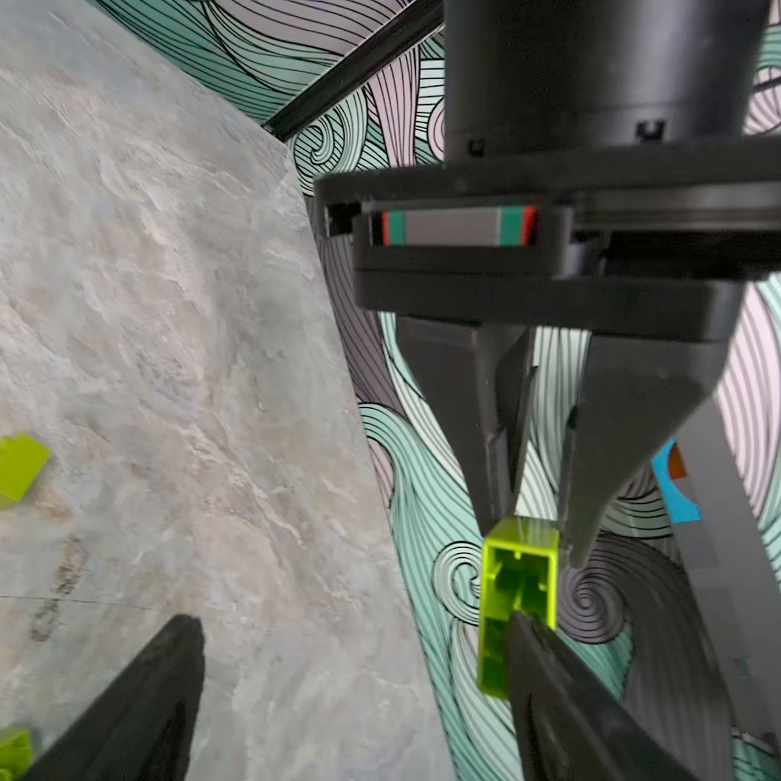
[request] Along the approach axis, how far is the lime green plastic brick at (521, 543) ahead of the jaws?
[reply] 1.5 centimeters
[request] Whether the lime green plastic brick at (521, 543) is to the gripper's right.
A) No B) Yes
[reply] B) Yes
